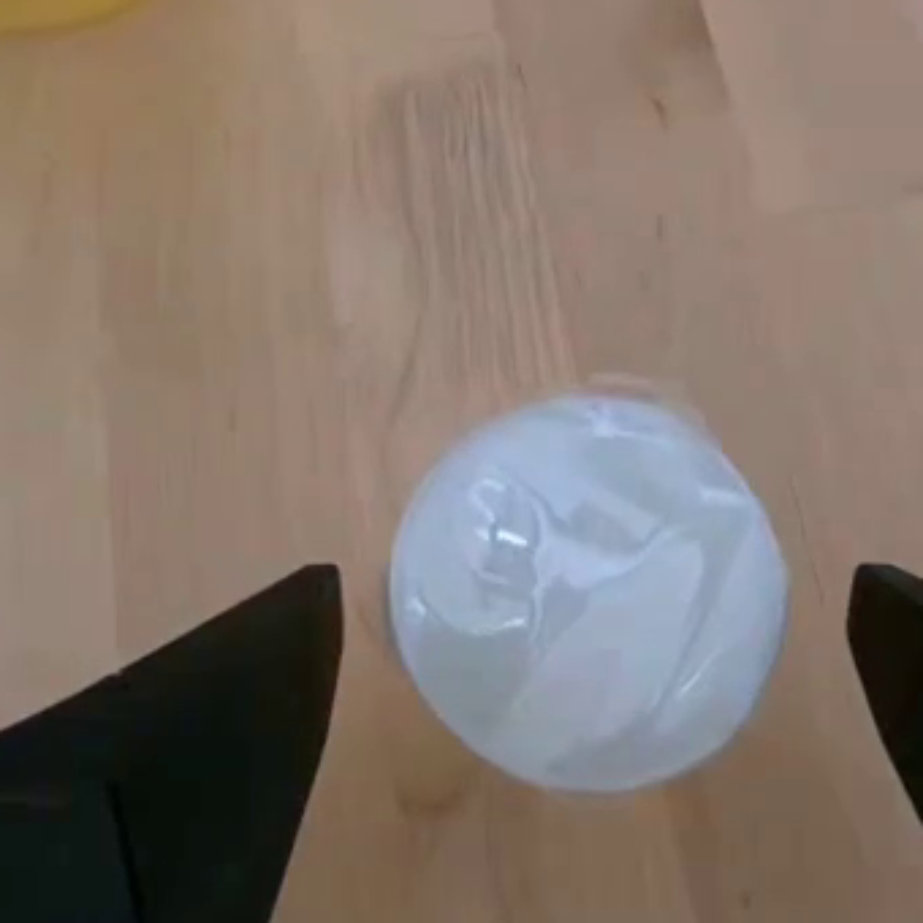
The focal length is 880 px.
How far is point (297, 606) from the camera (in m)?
0.091
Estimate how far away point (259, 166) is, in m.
0.192
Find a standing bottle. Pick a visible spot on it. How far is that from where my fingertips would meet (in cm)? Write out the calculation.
Where the fingertips would meet: at (594, 596), depth ~ 10.9 cm
Standing bottle: at (590, 593), depth ~ 9.9 cm
Forward = object depth - fingertip depth = 9.9 - 10.9 = -1.0 cm
Right of the fingertips ~ -0.1 cm
Down from the fingertips ~ -0.2 cm
Total distance = sqrt(forward**2 + right**2 + down**2) = sqrt((-1.0)**2 + (-0.1)**2 + (-0.2)**2) = 1.0 cm
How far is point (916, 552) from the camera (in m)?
0.167
